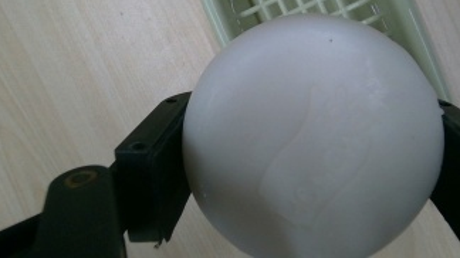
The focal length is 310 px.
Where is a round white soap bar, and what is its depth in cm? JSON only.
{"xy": [313, 135], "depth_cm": 6.7}
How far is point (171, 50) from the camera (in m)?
0.174
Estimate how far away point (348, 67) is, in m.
0.066
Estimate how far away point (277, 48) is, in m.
0.068
